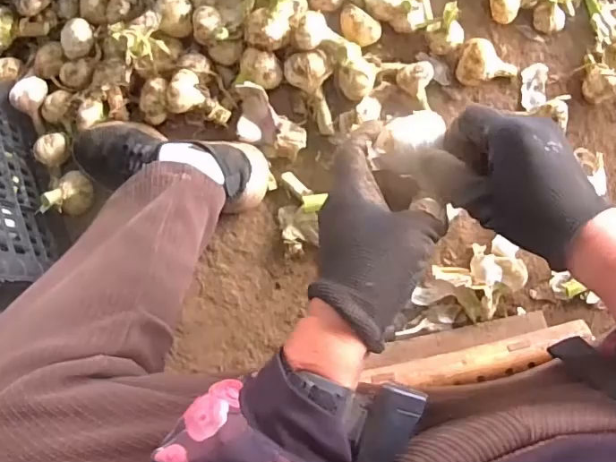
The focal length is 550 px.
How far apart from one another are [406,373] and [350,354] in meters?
0.19

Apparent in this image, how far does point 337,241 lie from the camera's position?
0.35 meters

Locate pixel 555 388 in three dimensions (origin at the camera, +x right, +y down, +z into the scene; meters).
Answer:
(0.168, 0.110, 0.341)

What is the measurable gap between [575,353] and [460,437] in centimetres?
11.5

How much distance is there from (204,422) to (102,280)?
0.19 m

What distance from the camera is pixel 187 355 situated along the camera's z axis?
0.65 meters

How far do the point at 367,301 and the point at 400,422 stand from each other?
0.08m

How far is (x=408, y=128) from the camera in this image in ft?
1.20

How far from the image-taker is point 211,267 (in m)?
0.66

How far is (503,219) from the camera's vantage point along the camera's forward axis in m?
0.32

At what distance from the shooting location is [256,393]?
314 millimetres

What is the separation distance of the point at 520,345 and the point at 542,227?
0.21 meters

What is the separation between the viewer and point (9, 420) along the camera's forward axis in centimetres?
31.9

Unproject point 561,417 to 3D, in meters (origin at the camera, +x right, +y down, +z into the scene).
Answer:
(0.152, 0.116, 0.298)

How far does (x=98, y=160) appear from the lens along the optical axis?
0.66 m

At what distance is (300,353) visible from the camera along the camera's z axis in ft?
1.04

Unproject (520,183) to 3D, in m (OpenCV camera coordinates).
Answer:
(0.127, -0.028, 0.313)
